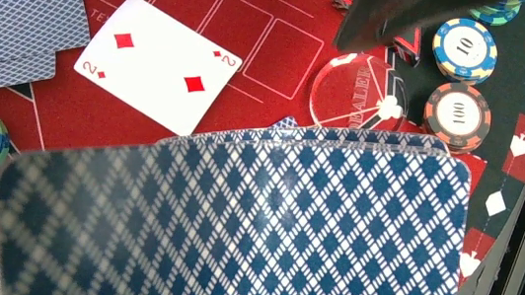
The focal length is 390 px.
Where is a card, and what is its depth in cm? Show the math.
Position in the image: (143, 57)
Edge pixels: (100, 29), (213, 99)
Size in pixels = √((213 - 100)² + (99 - 29)²) = 133 px
True size ≈ 8.4 cm
Depth = focal length · true size / size in pixels = 390 · 8.4 / 133 = 24.6 cm
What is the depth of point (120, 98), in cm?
23.3
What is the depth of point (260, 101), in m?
0.239
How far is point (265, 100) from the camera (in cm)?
24.0
